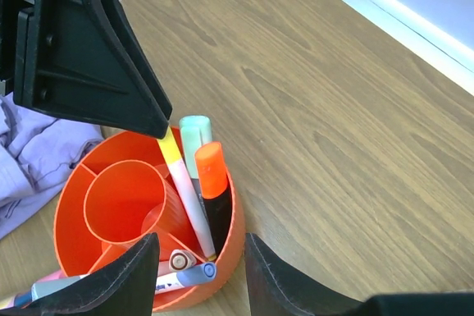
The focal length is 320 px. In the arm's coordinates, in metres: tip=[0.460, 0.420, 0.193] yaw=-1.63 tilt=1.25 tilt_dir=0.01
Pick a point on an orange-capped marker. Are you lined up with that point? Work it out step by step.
Orange-capped marker: pixel (210, 163)
Spot straight below the gripper: (244, 284)
Error right in the image ≈ -0.005 m
Error up in the image ≈ 0.066 m
Image right, in the arm's axes = (cos(yaw), sin(yaw)) = (cos(-1.63), sin(-1.63)) = (-0.059, -0.998)
Image up, in the arm's axes = (-sin(yaw), cos(yaw)) = (0.998, -0.059)
Move = error right · image right + error up · image up = -0.005 · (-0.059, -0.998) + 0.066 · (0.998, -0.059) = (0.066, 0.001) m
Target = tip + move = (0.460, 0.420) + (0.066, 0.001) = (0.526, 0.421) m
Length of the move = √(0.066² + 0.001²) = 0.066 m
Lined up (within 0.02 m)? 0.066 ≥ 0.02, so no
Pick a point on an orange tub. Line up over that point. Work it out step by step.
Orange tub: pixel (81, 252)
Spot straight below the gripper: (244, 284)
Error right in the image ≈ -0.133 m
Error up in the image ≈ 0.023 m
Image right, in the arm's axes = (cos(yaw), sin(yaw)) = (cos(-1.63), sin(-1.63)) = (-0.059, -0.998)
Image up, in the arm's axes = (-sin(yaw), cos(yaw)) = (0.998, -0.059)
Move = error right · image right + error up · image up = -0.133 · (-0.059, -0.998) + 0.023 · (0.998, -0.059) = (0.031, 0.131) m
Target = tip + move = (0.460, 0.420) + (0.031, 0.131) = (0.491, 0.551) m
Length of the move = √(0.031² + 0.131²) = 0.135 m
Lined up before moving (within 0.02 m)? 0.135 ≥ 0.02, so no
